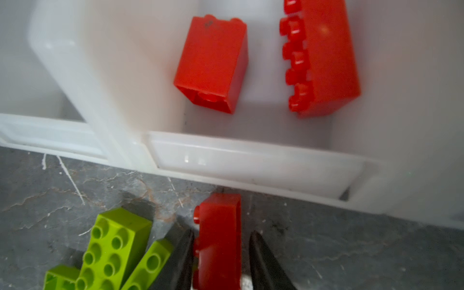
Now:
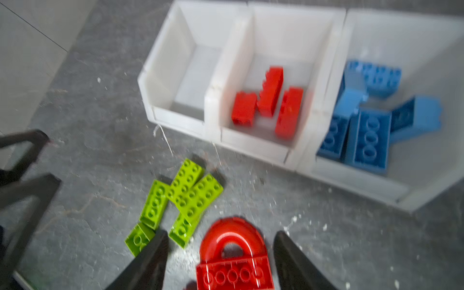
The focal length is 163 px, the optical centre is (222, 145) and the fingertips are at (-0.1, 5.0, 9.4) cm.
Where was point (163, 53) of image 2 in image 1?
out of view
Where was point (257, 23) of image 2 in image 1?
out of view
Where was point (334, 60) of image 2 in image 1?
out of view
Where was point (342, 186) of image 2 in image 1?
out of view
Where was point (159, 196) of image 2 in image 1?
out of view
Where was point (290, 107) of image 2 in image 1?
[323, 23]
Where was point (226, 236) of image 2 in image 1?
out of view
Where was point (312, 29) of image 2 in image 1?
out of view
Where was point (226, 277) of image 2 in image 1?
out of view
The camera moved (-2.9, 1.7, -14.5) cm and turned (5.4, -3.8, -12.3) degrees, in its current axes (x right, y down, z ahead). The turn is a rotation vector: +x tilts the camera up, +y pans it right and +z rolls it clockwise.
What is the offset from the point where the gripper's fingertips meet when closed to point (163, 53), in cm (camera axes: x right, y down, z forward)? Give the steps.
Match in image 1: out of view, so can't triangulate
Depth by eye ≈ 25.7 cm
Right of the camera ≈ -9.2 cm
Down from the camera ≈ -13.6 cm
From the fingertips = (right, down, depth) − fingertips = (-9.2, -13.6, 25.7) − (-0.1, 5.0, 9.4) = (-9.1, -18.6, 16.3) cm
Between the fingers? no
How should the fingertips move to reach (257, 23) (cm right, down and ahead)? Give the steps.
Match in image 1: out of view, so can't triangulate
Depth by eye ≈ 23.1 cm
Right of the camera ≈ 5.2 cm
Down from the camera ≈ -16.3 cm
From the fingertips = (right, down, depth) − fingertips = (5.2, -16.3, 23.1) − (-0.1, 5.0, 9.4) = (5.3, -21.3, 13.7) cm
Between the fingers? no
